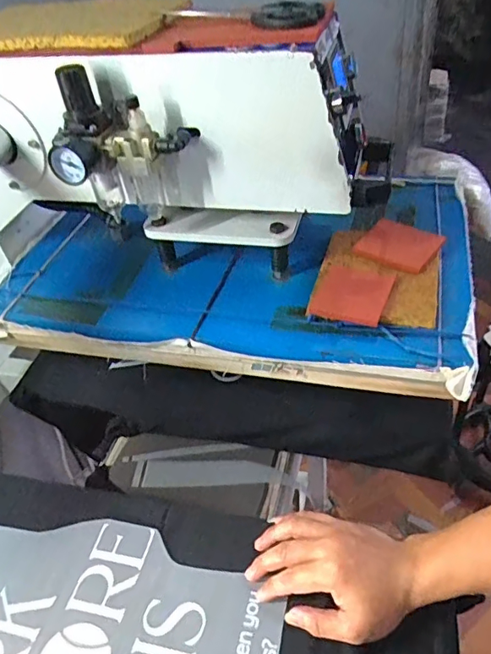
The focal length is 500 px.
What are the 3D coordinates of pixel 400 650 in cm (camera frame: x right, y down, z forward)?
(13.3, 27.8, 41.6)

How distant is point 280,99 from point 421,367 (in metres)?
0.30

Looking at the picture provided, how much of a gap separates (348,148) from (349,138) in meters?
0.01

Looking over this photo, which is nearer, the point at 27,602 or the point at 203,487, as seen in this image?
the point at 27,602

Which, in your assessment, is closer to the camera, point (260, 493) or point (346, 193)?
point (346, 193)

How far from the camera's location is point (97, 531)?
528 mm

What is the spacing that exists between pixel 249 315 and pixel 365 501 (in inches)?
41.92

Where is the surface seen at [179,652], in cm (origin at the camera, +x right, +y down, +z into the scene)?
(-5.8, 28.9, 43.6)

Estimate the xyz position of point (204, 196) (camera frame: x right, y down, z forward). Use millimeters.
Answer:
(-46, -150, 576)

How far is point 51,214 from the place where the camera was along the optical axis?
765mm

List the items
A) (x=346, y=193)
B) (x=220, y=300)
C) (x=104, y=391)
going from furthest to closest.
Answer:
1. (x=104, y=391)
2. (x=220, y=300)
3. (x=346, y=193)

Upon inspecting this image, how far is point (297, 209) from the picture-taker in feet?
1.82

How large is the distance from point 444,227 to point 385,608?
0.47m

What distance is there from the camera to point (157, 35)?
505 mm

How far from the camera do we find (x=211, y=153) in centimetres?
53.7

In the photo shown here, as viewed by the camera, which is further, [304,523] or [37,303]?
[37,303]

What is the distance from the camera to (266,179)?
0.54m

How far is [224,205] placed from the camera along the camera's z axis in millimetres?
580

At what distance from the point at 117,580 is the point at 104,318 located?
0.29 m

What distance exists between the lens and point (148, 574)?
49.2cm

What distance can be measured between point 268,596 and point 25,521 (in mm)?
281

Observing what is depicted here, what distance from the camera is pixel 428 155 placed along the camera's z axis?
4.657 feet

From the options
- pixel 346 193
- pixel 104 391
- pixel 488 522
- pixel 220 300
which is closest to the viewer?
pixel 488 522
